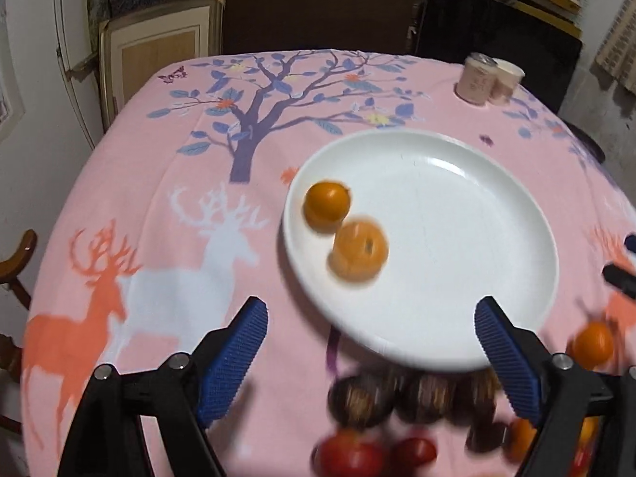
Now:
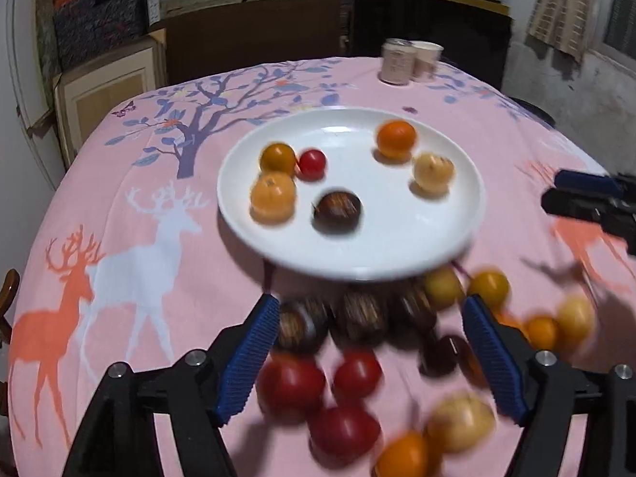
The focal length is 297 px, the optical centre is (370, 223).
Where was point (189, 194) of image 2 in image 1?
[244, 207]
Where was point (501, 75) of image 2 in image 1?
[562, 98]
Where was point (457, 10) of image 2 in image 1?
[530, 23]
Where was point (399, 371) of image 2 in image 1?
[450, 447]
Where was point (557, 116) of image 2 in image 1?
[607, 150]
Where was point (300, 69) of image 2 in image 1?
[372, 63]
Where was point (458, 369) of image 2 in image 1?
[499, 449]
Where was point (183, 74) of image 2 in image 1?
[240, 38]
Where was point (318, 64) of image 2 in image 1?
[391, 62]
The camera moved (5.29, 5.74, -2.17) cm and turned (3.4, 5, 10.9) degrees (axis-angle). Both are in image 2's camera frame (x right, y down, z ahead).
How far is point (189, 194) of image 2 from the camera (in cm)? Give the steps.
Same point in image 1: (244, 207)
Lens distortion: too large to triangulate
Estimated depth ≈ 27.8 cm
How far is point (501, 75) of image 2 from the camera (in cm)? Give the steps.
Same point in image 1: (562, 98)
Lens distortion: too large to triangulate
Estimated depth ≈ 161.0 cm
